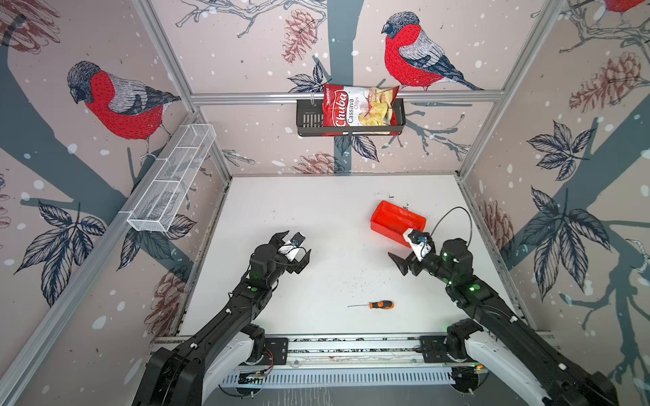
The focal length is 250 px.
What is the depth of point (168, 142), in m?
0.844
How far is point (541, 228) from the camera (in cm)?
79.8
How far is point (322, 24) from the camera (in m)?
0.800
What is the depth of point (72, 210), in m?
0.542
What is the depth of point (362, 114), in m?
0.893
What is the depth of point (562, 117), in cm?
71.7
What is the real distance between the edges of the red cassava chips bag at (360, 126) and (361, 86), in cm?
13.7
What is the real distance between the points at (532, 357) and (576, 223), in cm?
43.6
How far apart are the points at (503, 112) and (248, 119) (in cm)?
103.7
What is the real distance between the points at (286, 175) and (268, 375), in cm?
83.1
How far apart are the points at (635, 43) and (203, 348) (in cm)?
109.4
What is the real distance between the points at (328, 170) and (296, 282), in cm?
58.2
